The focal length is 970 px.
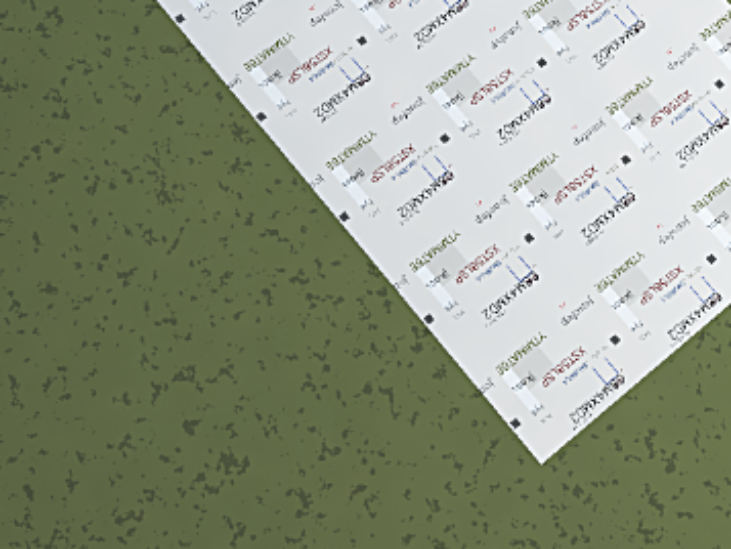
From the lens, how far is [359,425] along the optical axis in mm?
413

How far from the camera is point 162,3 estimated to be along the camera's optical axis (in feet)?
1.464

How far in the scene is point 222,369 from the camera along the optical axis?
41.2 cm

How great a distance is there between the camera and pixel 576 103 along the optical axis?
456 mm

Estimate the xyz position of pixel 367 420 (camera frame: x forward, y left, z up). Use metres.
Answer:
(0.414, -0.001, -0.063)

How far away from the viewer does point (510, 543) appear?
1.341 feet

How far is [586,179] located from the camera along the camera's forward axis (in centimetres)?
44.8

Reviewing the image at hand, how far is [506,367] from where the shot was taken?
1.395 feet

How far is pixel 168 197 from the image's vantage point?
427 mm

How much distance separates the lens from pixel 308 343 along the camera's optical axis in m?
0.419
